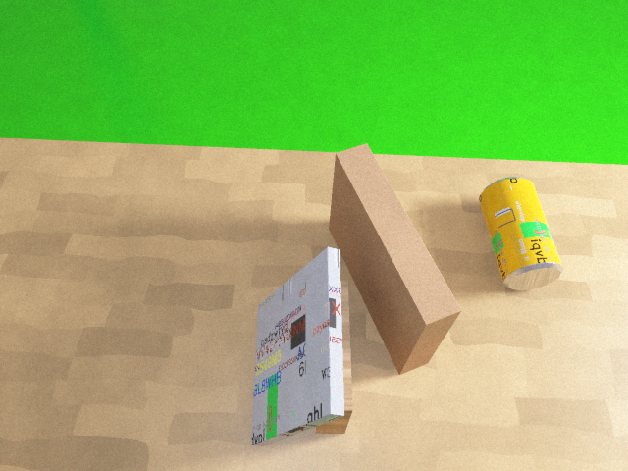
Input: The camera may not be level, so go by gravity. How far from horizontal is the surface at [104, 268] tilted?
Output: 0 degrees
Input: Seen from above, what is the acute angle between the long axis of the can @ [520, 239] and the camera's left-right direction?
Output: 84 degrees
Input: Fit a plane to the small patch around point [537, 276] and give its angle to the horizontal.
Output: 90 degrees
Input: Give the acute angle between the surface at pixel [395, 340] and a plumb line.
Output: 0 degrees
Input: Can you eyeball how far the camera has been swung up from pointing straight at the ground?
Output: 30 degrees
